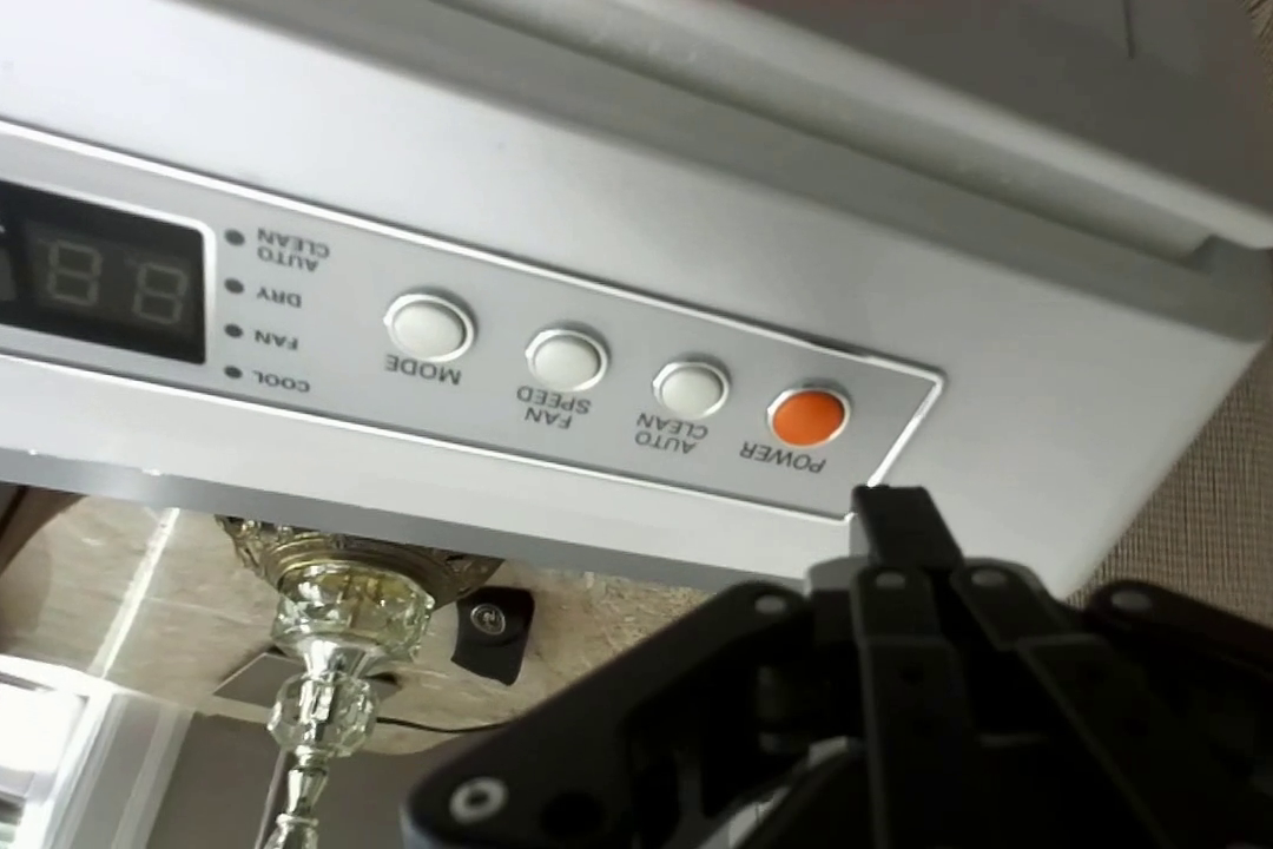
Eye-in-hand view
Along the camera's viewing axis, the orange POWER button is 18.3 centimeters out.
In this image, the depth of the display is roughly 14.6 centimeters.
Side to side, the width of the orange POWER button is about 1.7 centimeters.
